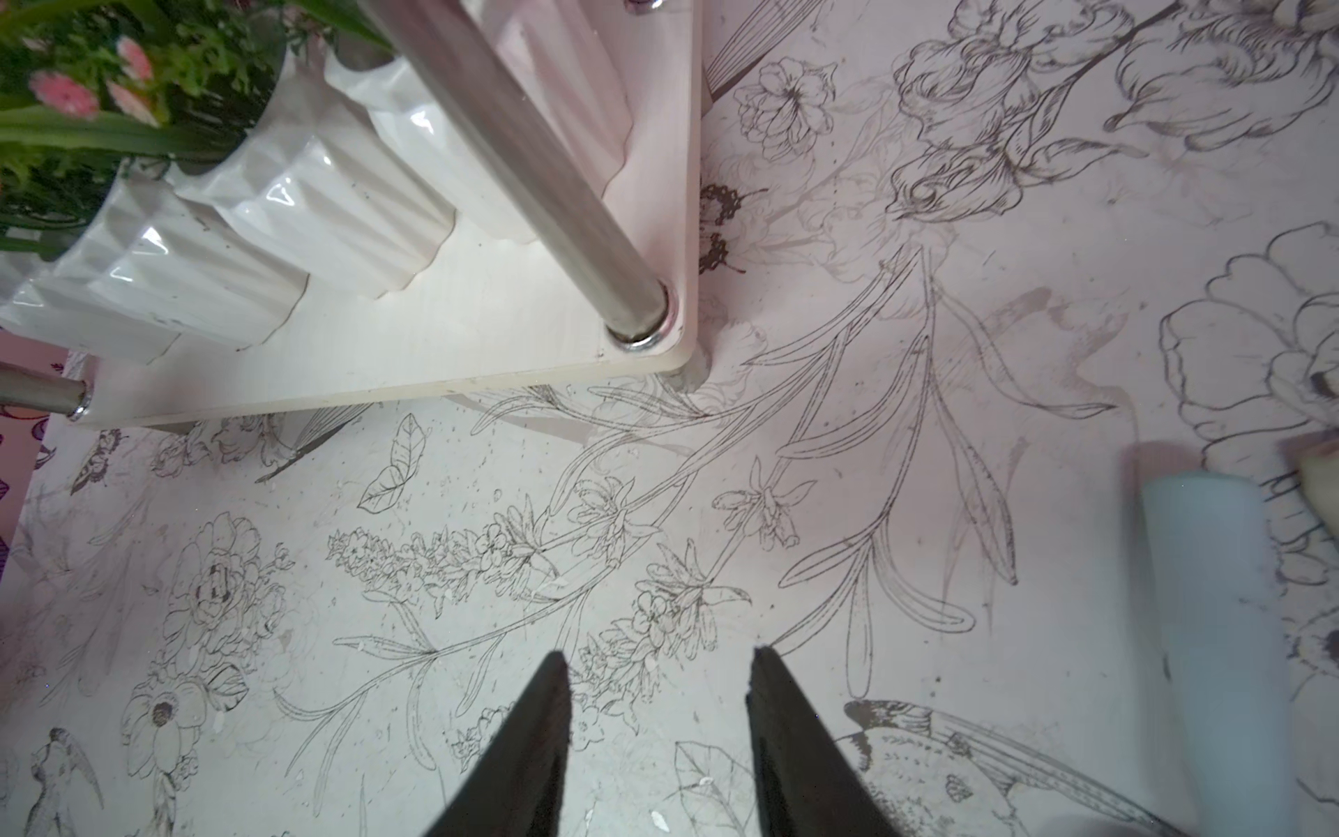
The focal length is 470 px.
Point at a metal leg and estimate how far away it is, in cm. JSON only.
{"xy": [429, 30], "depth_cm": 8.1}
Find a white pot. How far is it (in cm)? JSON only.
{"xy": [314, 190], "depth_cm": 19.0}
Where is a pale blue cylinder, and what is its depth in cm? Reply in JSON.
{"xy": [1215, 585], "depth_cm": 13.4}
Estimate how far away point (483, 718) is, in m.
0.239
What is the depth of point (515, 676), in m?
0.238
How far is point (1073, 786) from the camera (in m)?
0.153
